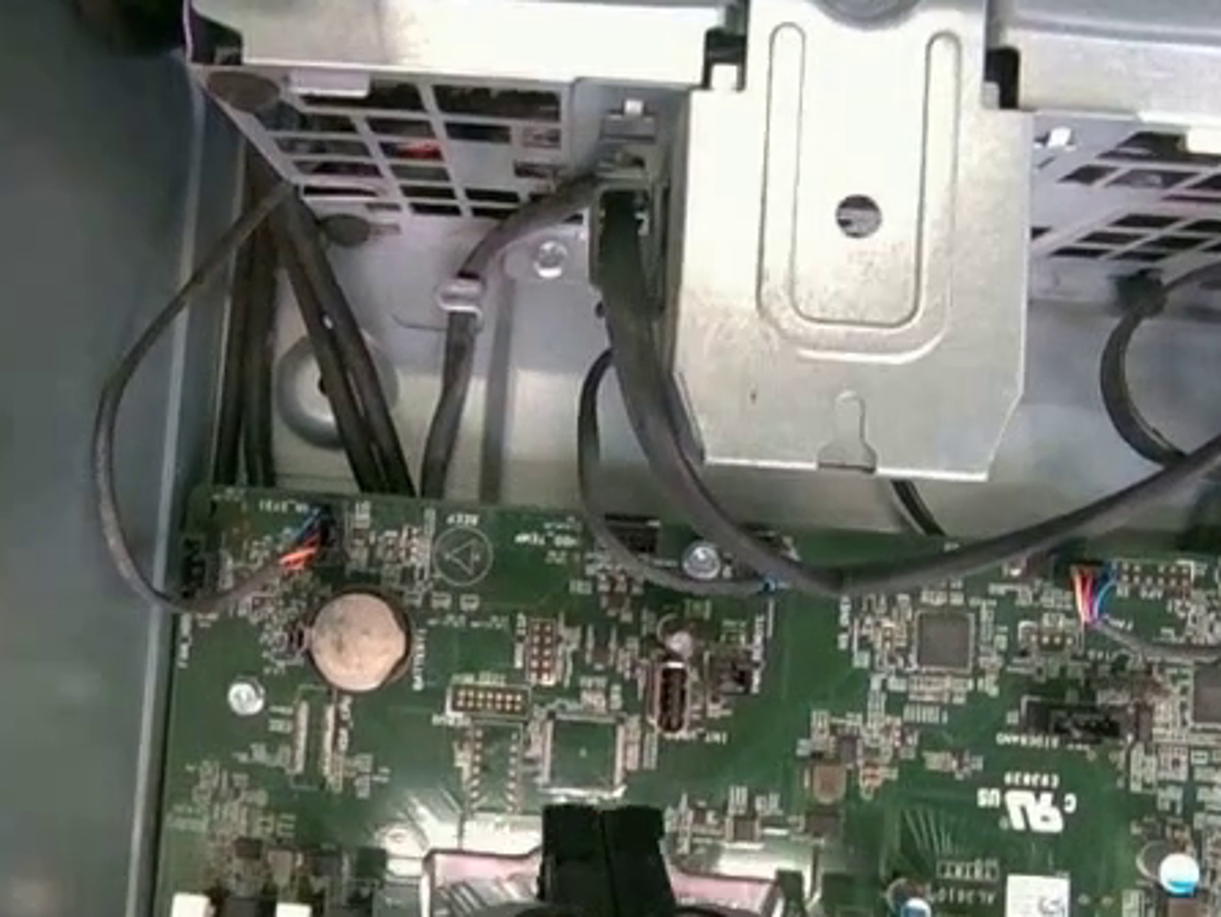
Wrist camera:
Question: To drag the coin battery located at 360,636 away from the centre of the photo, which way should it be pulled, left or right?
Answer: Left

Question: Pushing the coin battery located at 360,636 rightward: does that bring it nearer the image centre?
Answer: Yes

